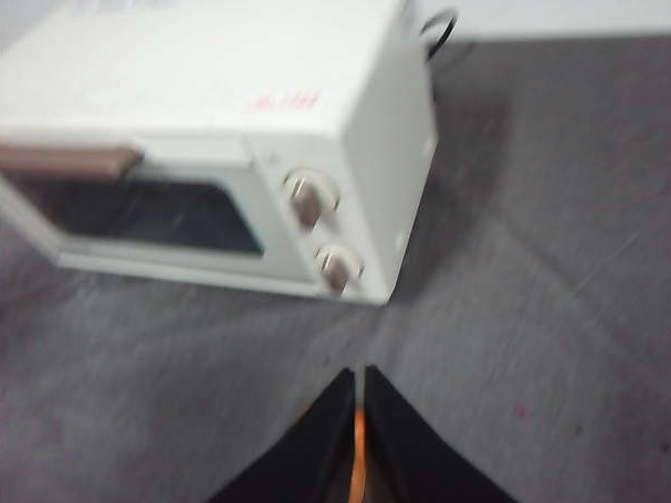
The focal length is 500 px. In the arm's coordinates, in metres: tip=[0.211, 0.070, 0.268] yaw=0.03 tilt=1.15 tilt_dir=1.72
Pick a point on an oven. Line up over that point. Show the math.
Oven: at (215, 100)
Where the gripper would land: below the image
Error right in the image ~ -0.101 m
Error up in the image ~ 0.227 m
Image right, in the arm's axes = (cos(yaw), sin(yaw)) = (cos(0.03), sin(0.03)) = (1.000, 0.030)
Image up, in the arm's axes = (-sin(yaw), cos(yaw)) = (-0.030, 1.000)
Move = error right * image right + error up * image up = -0.101 * (1.000, 0.030) + 0.227 * (-0.030, 1.000) = (-0.108, 0.224) m
Target = tip + move = (0.211, 0.070) + (-0.108, 0.224) = (0.103, 0.294) m
Length of the move = sqrt((-0.108)**2 + 0.224**2) = 0.249 m
Lined up before the move (within 0.02 m)? 0.249 >= 0.02, so no
